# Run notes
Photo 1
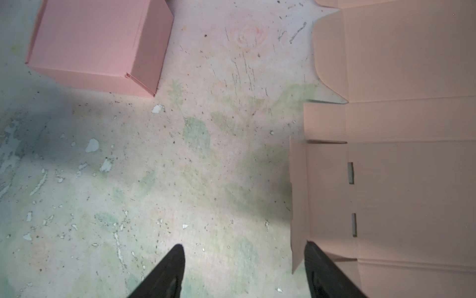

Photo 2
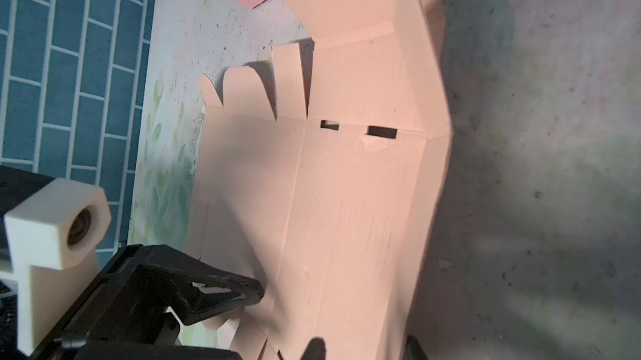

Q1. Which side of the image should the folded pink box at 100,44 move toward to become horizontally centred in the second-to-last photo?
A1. Right.

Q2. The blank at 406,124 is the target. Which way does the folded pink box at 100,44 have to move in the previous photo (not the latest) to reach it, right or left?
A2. Right.

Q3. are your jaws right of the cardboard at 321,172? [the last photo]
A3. Yep.

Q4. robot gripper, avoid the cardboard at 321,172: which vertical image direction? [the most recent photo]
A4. Down.

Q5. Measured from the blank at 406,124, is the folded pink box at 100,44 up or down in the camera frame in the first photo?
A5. Up.

